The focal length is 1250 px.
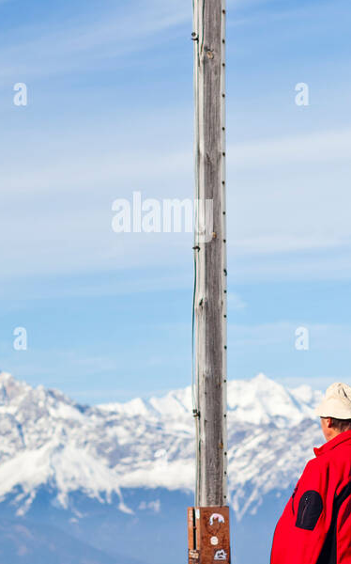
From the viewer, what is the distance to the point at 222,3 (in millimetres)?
11262

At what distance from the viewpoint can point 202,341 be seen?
430 inches

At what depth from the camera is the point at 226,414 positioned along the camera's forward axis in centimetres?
1065

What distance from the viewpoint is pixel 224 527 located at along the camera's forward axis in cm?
1063

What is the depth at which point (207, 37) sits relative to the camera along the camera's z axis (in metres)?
11.2

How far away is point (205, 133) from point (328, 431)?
3.09 meters

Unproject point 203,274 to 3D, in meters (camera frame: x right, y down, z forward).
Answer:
(0.24, -0.06, 10.93)

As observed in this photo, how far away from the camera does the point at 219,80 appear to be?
11.2m

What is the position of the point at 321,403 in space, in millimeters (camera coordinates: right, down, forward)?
(1101, 916, 9466)

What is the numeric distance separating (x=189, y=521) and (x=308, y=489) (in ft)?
6.20

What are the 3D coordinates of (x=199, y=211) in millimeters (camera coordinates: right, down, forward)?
(211, -626, 11025)

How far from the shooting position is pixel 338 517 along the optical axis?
29.9 ft

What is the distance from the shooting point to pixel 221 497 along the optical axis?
1075 centimetres

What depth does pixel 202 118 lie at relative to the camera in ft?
36.6
